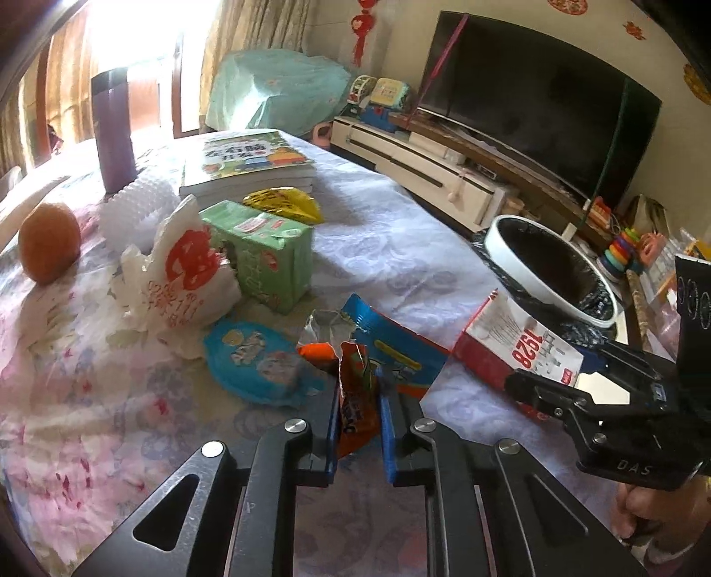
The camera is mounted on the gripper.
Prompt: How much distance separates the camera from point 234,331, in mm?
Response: 141

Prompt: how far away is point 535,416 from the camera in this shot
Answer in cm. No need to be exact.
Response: 15

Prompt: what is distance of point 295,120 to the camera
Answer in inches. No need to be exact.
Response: 53

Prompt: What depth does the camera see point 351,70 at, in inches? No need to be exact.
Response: 54

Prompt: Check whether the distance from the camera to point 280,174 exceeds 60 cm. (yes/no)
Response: No

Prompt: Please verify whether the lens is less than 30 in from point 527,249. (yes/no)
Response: Yes

